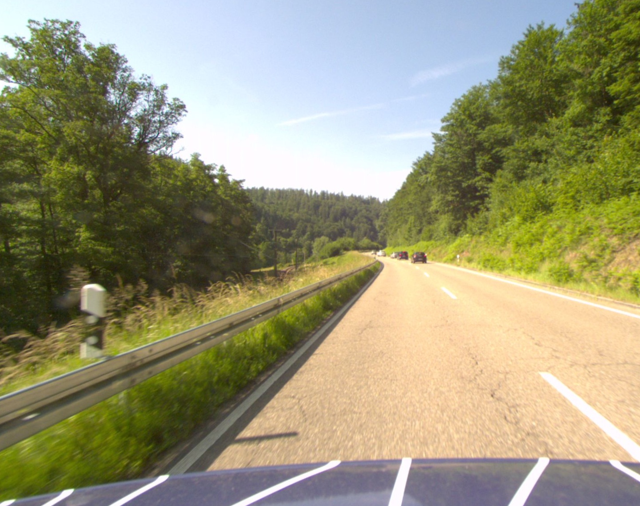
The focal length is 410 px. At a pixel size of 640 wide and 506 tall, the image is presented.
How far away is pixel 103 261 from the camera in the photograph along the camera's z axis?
4173cm

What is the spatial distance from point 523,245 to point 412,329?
56.2 ft

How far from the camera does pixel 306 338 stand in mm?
8144

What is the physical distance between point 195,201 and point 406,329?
2282 inches

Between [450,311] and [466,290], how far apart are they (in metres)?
5.27

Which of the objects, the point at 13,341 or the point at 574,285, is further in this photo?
the point at 13,341

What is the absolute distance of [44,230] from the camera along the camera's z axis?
41134 millimetres

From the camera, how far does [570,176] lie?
21745 millimetres

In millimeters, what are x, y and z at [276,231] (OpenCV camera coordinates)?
(-3904, -2232, 44595)

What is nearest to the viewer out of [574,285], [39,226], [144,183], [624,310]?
[624,310]

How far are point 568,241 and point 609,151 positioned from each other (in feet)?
18.9

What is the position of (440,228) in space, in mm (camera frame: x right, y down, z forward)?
(22128, -4471, 70520)

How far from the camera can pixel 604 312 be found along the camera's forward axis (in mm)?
8819

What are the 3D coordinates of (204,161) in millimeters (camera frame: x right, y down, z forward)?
(-18832, -15788, 76927)

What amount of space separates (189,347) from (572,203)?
23.7 meters

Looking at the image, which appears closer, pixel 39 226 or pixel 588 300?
pixel 588 300

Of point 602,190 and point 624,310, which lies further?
point 602,190

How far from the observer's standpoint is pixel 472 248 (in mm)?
37227

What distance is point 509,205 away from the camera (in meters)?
31.8

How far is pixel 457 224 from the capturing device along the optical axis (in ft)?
219

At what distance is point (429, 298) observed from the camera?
521 inches

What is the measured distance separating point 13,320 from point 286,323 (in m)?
32.6

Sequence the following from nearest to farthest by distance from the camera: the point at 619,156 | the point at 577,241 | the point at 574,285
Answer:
the point at 574,285 → the point at 577,241 → the point at 619,156
